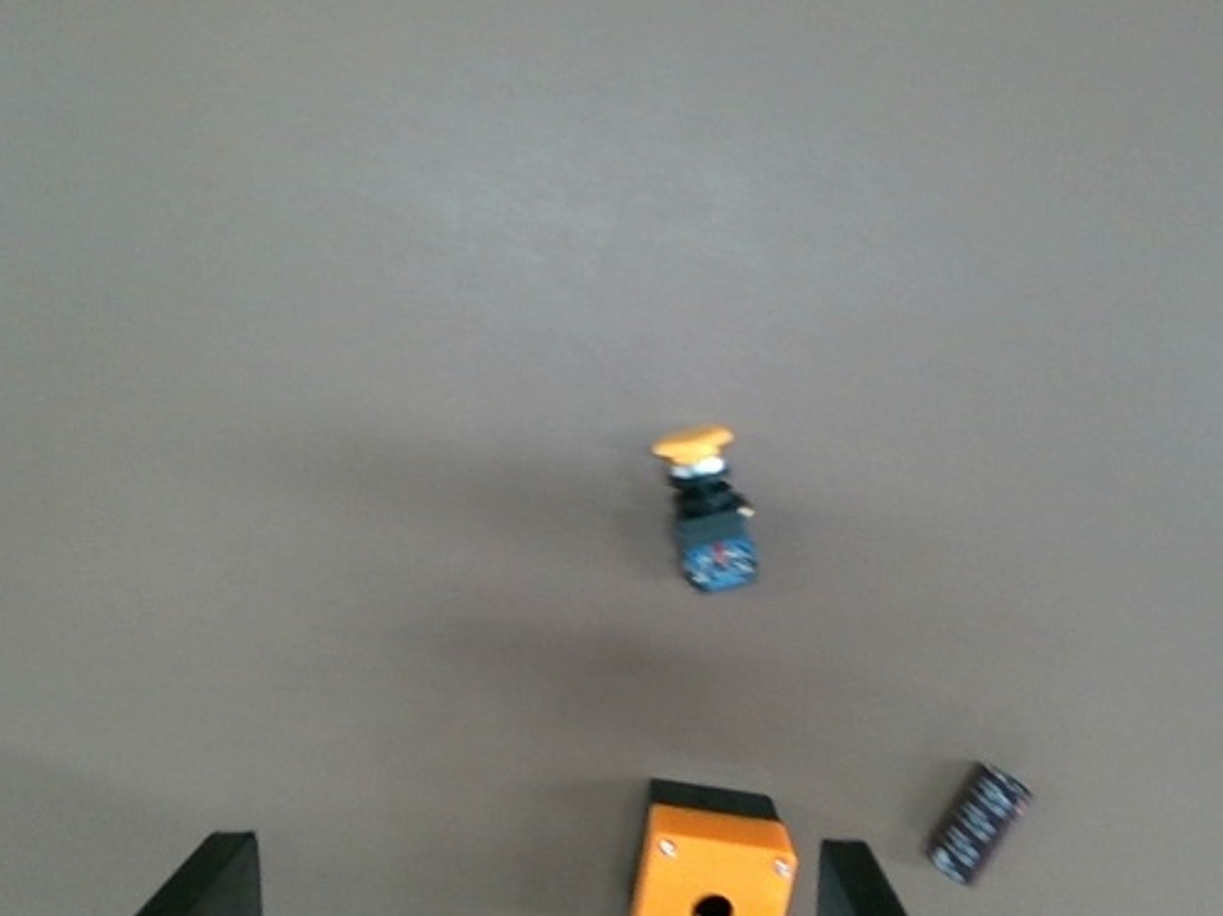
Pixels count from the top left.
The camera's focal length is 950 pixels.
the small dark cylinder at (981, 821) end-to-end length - 6.6 cm
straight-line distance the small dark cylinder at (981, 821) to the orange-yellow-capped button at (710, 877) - 15.5 cm
